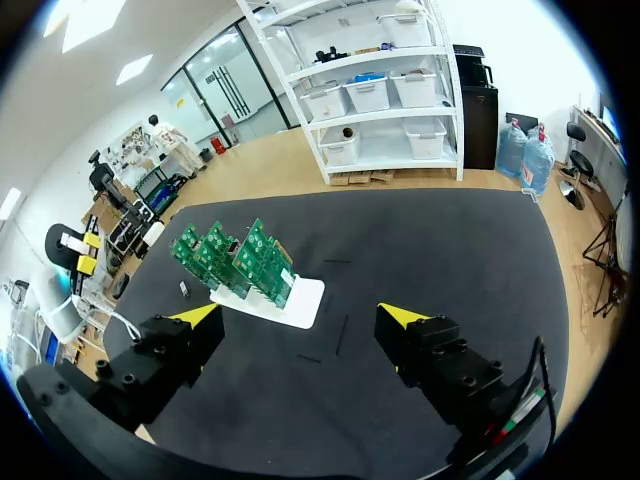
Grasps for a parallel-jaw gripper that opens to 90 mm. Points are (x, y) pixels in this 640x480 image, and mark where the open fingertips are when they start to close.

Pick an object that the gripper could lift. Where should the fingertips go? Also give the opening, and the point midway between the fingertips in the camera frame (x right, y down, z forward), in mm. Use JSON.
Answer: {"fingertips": [[245, 282], [268, 232]], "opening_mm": 73, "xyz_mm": [-57, 27, 244]}

